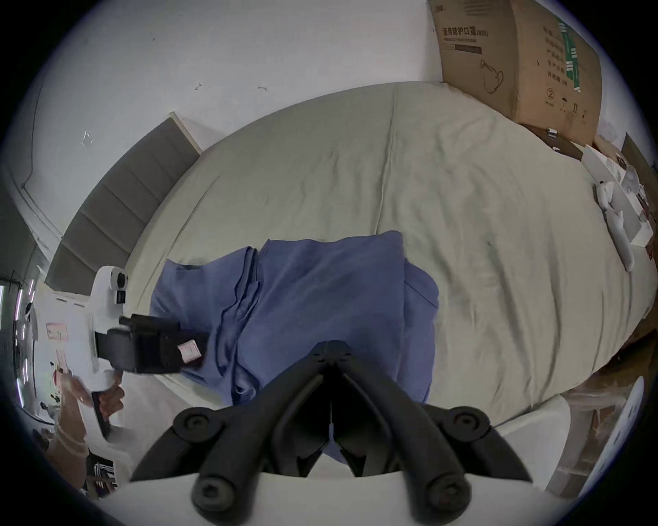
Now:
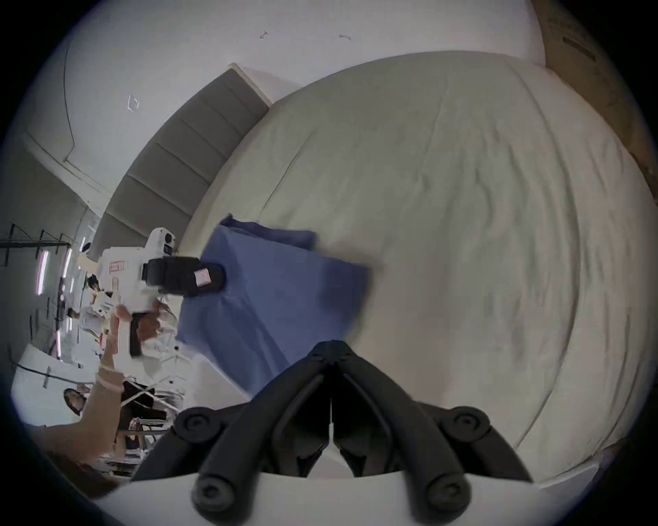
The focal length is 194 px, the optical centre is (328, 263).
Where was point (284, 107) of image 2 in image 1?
[209, 154]
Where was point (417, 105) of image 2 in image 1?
[288, 144]
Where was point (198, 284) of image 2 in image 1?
moved
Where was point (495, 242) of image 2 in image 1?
[301, 221]
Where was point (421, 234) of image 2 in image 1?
[255, 231]
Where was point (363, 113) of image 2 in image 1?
[251, 158]
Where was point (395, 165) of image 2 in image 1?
[254, 192]
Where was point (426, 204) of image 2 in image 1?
[263, 212]
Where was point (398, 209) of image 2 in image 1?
[247, 219]
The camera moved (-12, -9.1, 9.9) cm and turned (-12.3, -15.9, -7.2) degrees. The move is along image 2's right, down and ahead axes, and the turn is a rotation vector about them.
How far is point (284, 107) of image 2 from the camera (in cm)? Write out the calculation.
Same point in image 1: (209, 154)
Lens distortion: too large to triangulate
Estimated depth: about 66.2 cm
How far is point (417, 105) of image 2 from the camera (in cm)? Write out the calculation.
Same point in image 1: (288, 144)
Lens distortion: too large to triangulate
Estimated depth: about 27.1 cm
